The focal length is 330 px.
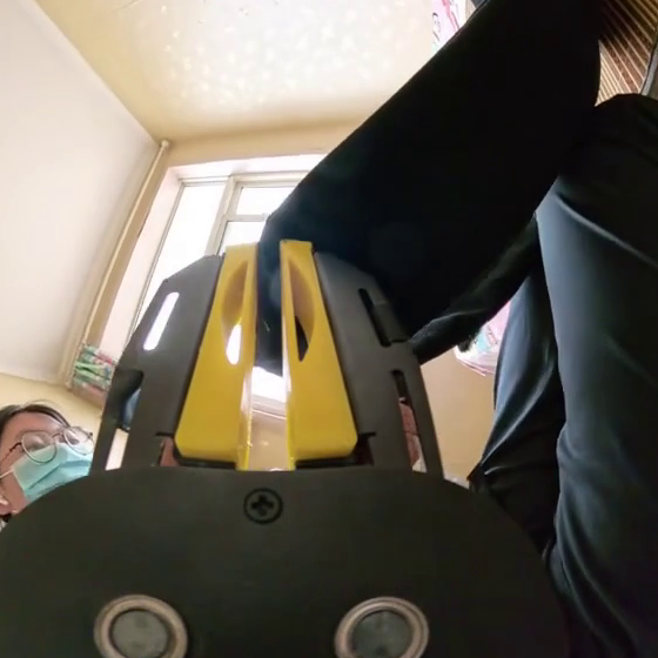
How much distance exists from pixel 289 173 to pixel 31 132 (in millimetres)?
1998

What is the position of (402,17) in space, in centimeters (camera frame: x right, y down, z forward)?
(47.9, -153.6, 118.8)

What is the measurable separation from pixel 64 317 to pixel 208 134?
2.00 m

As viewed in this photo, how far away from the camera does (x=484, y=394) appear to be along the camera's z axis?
1.58 meters

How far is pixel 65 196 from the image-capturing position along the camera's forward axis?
1.80m

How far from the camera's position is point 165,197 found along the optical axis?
2.49 m

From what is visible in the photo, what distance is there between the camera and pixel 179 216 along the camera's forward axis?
8.442 ft

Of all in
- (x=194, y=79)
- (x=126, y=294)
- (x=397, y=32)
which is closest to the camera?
(x=397, y=32)

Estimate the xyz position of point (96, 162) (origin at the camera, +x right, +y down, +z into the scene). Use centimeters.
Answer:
(-184.4, -127.6, 195.1)

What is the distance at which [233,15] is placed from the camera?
48.16 inches

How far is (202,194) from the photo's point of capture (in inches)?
100.77

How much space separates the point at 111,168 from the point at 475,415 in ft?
10.19

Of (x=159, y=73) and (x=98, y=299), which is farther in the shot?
(x=98, y=299)

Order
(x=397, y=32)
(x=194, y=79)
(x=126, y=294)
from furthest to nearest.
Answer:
(x=126, y=294) → (x=194, y=79) → (x=397, y=32)

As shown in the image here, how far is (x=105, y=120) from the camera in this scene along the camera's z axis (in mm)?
1861

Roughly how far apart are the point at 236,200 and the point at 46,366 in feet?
6.99

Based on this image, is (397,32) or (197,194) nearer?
(397,32)

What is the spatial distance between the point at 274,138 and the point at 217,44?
855 millimetres

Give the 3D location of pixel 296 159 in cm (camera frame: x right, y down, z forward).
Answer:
(-20.4, -121.4, 215.4)

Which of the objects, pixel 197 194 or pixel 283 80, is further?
pixel 197 194

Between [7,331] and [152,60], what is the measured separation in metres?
2.28

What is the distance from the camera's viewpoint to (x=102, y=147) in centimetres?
195.2

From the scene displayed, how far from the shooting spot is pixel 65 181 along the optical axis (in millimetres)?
1750
